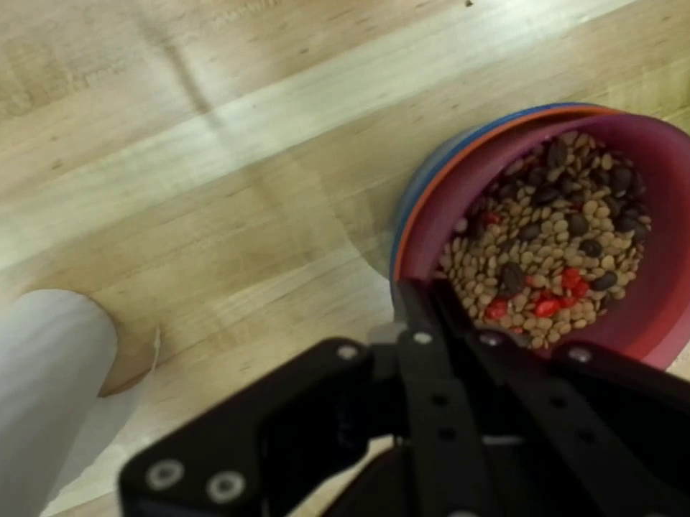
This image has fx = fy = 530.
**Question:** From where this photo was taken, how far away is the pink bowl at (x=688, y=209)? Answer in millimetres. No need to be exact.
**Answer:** 203

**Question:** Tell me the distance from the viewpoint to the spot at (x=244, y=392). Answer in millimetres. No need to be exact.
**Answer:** 104

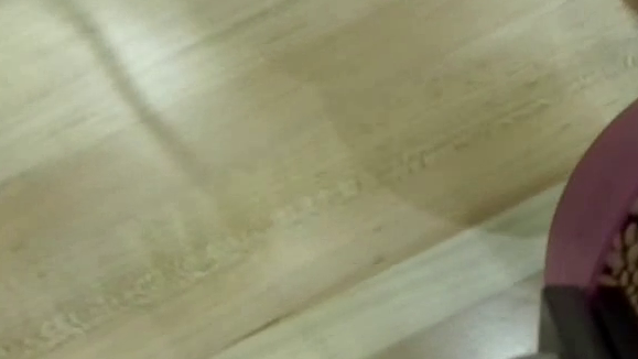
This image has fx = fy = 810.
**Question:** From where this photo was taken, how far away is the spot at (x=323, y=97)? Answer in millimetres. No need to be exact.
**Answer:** 264

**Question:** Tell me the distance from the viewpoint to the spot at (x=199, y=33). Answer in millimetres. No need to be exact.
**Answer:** 258

